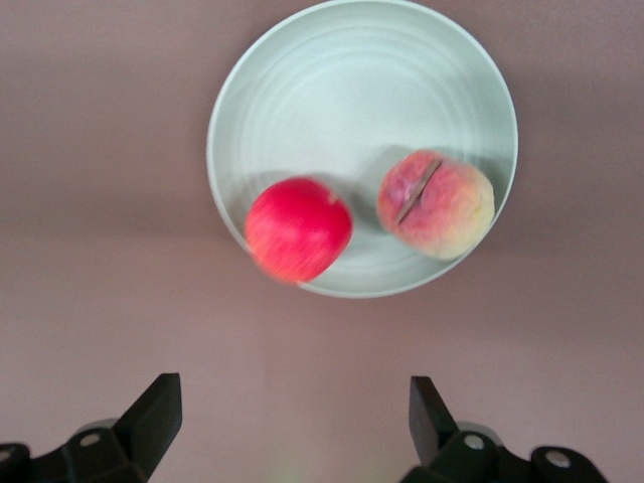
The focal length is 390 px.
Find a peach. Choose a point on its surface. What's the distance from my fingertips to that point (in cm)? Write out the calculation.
Where the fingertips would meet: at (298, 384), depth ≈ 16.4 cm
Peach: at (450, 215), depth ≈ 24.6 cm
Forward = object depth - fingertip depth = 24.6 - 16.4 = 8.2 cm
Right of the fingertips ≈ 9.0 cm
Down from the fingertips ≈ -7.7 cm
Total distance = √(forward² + right² + down²) = √(8.2² + 9.0² + (-7.7)²) = 14.4 cm
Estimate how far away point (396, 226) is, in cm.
27.0
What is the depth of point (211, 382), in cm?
43.8
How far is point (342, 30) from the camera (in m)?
0.257
